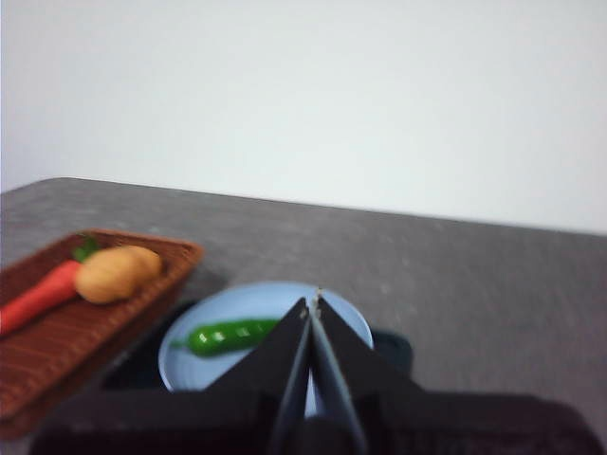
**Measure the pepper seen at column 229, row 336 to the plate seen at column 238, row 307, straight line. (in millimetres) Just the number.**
61

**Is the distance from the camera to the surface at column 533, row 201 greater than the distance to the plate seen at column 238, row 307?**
Yes.

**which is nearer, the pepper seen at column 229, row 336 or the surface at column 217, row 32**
pepper seen at column 229, row 336

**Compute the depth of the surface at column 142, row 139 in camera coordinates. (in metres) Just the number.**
0.883

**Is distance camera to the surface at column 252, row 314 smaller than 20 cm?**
No.

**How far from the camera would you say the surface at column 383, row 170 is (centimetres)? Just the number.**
76.4

